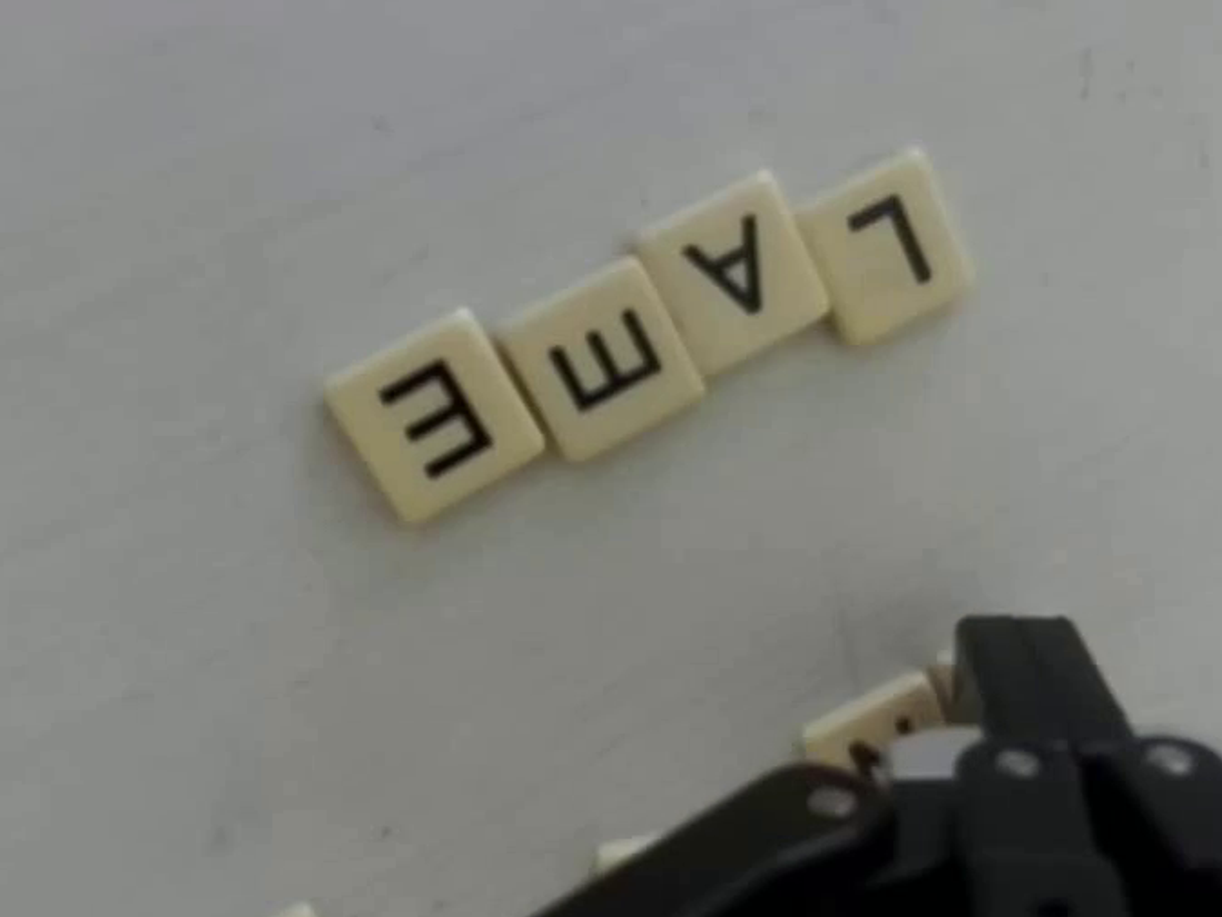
(1) How far away does the pale tile at <596, 349> sit from the point where this was shot?
A: 3.5 centimeters
B: 7.3 centimeters
C: 32.7 centimeters
D: 15.5 centimeters
Solution: D
(2) Let's figure out how wide the pale tile at <596, 349> is.
Solution: 1.9 centimeters
